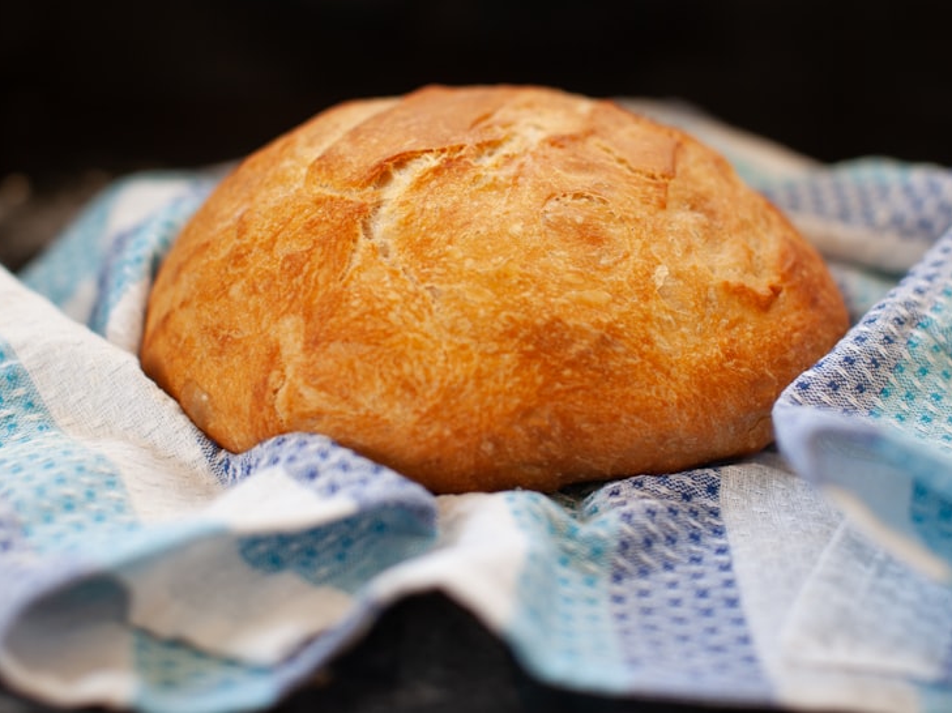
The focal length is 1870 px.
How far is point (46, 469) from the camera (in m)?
0.54
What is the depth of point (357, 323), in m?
0.56
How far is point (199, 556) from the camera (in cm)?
51.1
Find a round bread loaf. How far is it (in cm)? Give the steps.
Pixel: (491, 295)
Edge pixels: (157, 285), (841, 301)
Apparent size = √((841 - 157)² + (301 - 285)²) = 684 px
Real size ≈ 21.0 cm
Distance from the camera = focal length × real size / apparent size = 1870 × 21.0 / 684 = 57.4 cm
